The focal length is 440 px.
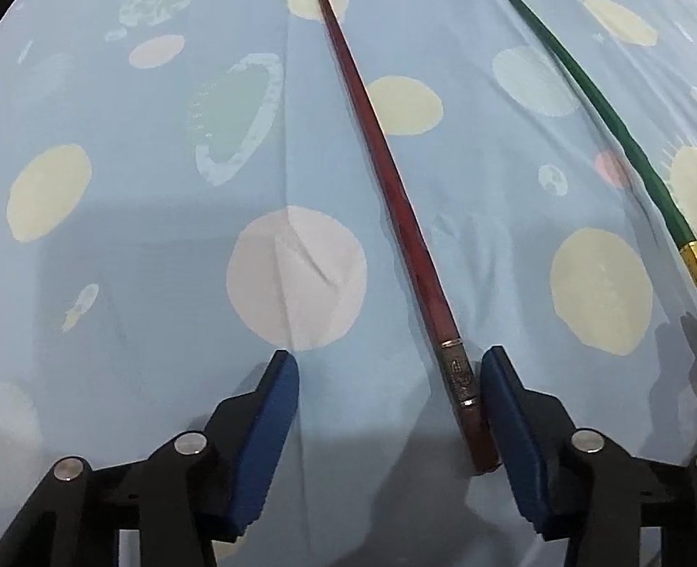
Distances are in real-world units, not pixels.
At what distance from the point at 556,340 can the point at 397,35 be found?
0.154 meters

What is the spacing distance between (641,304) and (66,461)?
176 mm

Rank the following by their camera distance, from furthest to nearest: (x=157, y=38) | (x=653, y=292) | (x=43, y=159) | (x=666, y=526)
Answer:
(x=157, y=38) → (x=43, y=159) → (x=653, y=292) → (x=666, y=526)

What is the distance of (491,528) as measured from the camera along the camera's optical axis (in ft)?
0.350

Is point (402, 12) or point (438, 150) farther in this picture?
point (402, 12)

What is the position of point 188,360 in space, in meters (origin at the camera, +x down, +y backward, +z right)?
(0.024, -0.127, -0.049)

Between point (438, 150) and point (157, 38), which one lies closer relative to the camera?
point (438, 150)

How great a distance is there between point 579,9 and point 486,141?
5.70 inches

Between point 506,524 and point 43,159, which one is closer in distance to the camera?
point 506,524

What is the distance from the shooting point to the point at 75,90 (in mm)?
174

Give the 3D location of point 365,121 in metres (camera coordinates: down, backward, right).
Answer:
(-0.063, -0.162, 0.006)

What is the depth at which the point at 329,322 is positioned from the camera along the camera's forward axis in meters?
0.132

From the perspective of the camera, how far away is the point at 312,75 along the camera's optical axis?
17.3 cm

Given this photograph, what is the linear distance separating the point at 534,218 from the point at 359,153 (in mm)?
68

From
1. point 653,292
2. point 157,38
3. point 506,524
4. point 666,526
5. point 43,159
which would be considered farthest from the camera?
point 157,38

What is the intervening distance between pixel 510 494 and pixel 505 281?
68mm

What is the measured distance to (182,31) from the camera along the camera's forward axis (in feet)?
0.616

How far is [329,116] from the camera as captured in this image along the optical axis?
163 millimetres

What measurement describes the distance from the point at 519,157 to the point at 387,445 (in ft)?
0.380

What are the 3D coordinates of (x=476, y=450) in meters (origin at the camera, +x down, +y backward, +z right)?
(0.048, -0.115, 0.035)

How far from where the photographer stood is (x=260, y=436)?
90 mm

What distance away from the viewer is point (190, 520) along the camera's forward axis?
0.203 ft

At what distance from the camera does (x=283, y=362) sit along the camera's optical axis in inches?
4.50
